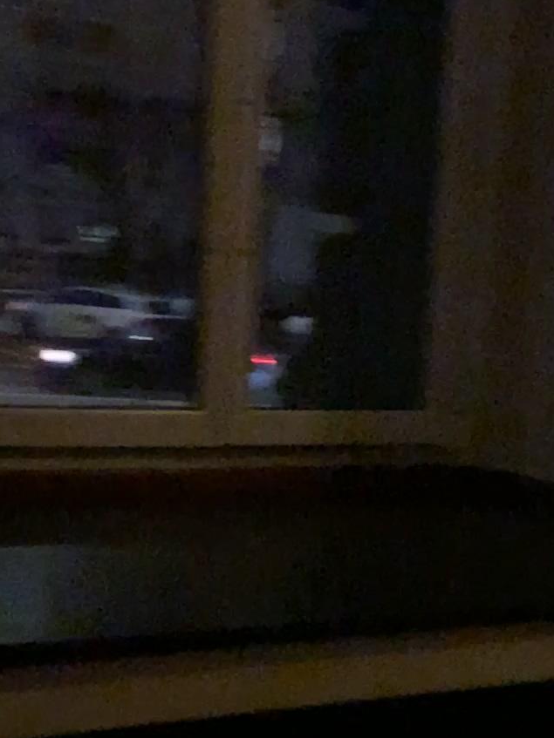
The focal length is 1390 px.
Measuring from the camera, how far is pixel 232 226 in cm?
288

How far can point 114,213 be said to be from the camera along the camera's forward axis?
9.29 feet

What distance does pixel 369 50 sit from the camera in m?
3.22

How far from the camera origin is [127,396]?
2.90 m

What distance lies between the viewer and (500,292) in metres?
3.05

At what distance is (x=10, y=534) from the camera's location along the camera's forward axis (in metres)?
2.41

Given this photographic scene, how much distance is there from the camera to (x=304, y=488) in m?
3.01

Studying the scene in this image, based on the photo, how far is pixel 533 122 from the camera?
9.82ft
